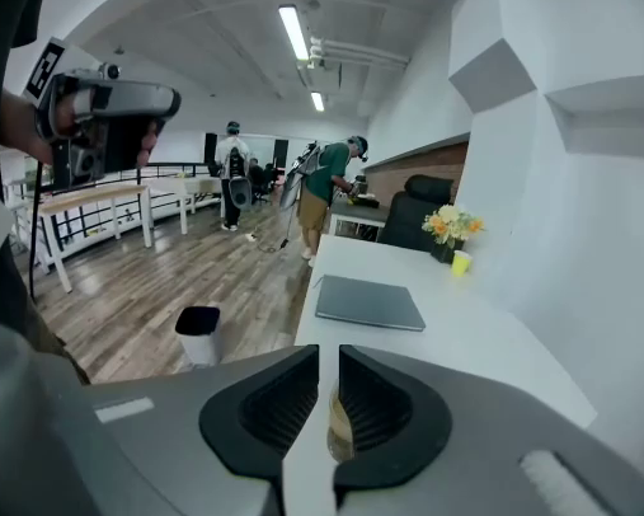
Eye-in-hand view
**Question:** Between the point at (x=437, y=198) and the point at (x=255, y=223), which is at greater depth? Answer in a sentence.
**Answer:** The point at (x=255, y=223) is farther.

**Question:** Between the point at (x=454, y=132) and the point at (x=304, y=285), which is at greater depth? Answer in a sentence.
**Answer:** The point at (x=304, y=285) is farther.

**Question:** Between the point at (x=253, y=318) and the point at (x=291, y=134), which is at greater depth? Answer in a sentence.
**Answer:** The point at (x=291, y=134) is farther.

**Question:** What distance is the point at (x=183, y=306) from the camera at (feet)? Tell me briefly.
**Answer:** Maybe 4.2 feet.

